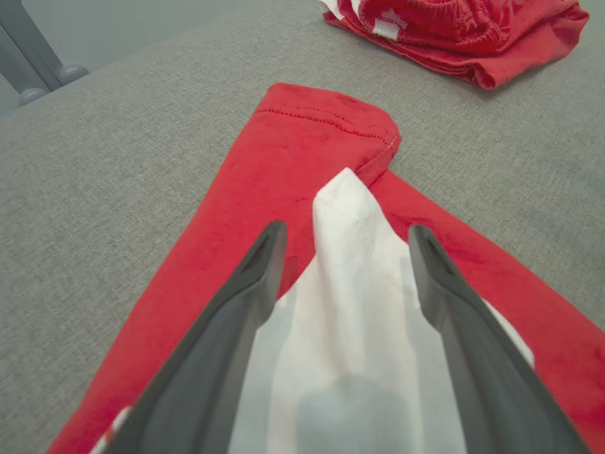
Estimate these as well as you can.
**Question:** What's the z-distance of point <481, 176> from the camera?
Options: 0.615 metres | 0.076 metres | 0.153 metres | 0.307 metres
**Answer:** 0.153 metres

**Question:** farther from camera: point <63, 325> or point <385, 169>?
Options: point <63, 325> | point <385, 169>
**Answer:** point <385, 169>

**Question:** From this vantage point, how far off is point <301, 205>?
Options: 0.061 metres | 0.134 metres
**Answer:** 0.134 metres

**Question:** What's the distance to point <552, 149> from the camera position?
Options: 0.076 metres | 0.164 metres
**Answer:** 0.164 metres

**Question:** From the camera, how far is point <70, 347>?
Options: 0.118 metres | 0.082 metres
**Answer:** 0.118 metres

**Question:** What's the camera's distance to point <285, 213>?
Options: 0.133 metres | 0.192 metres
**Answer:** 0.133 metres

